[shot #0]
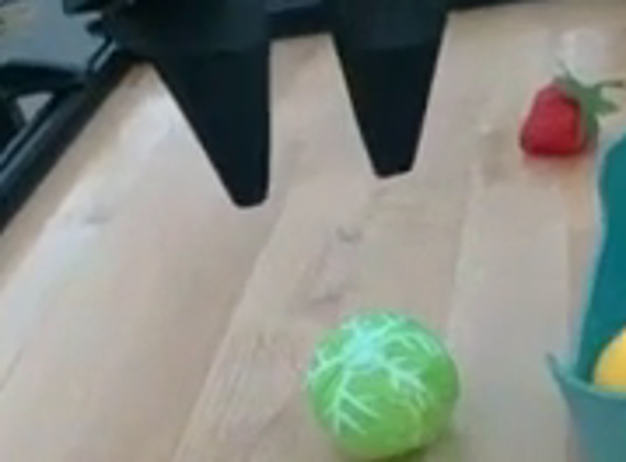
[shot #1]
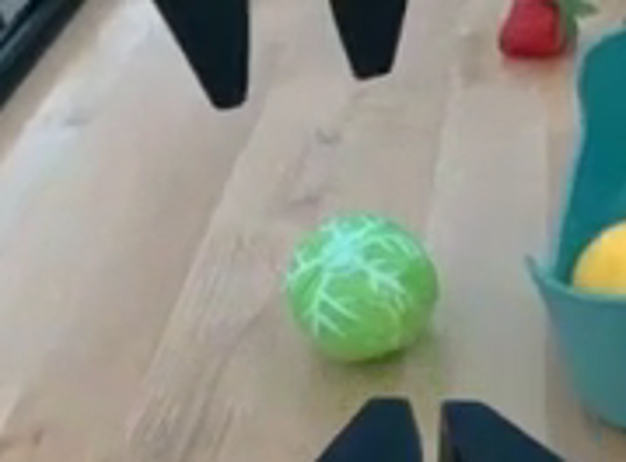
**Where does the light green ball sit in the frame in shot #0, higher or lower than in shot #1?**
Lower

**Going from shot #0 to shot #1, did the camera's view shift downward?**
Yes

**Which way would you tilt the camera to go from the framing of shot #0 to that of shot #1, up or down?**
Down

